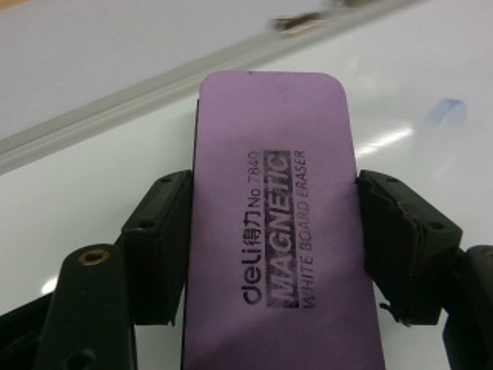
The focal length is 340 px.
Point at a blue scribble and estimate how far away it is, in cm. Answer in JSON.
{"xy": [446, 113], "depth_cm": 14.0}
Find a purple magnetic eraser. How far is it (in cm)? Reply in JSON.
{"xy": [281, 313], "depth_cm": 7.8}
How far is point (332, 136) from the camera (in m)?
0.10
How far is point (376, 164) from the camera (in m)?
0.13
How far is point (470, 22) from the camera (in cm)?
15.7
